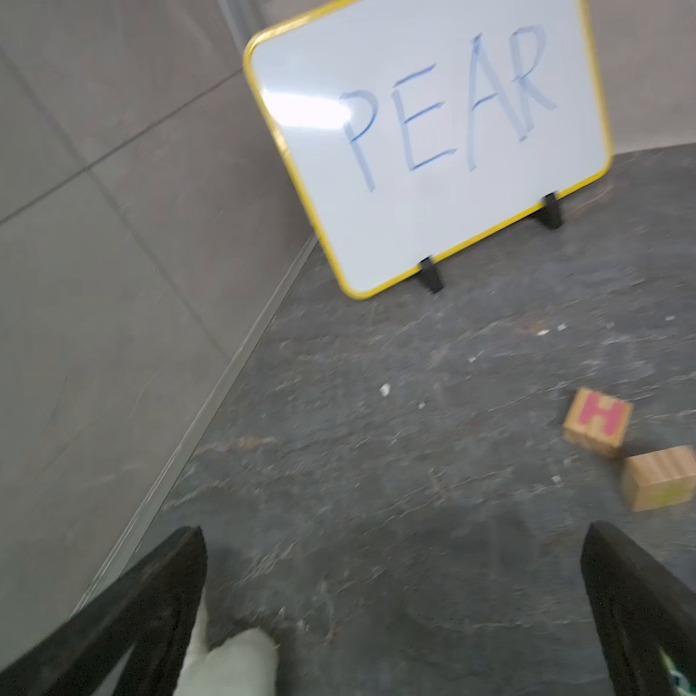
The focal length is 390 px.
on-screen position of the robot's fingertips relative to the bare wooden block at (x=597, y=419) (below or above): below
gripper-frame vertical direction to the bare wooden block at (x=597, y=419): down
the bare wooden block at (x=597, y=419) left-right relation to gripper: right
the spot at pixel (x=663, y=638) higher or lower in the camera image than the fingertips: lower
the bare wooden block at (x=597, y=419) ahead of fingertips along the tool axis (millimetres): 121
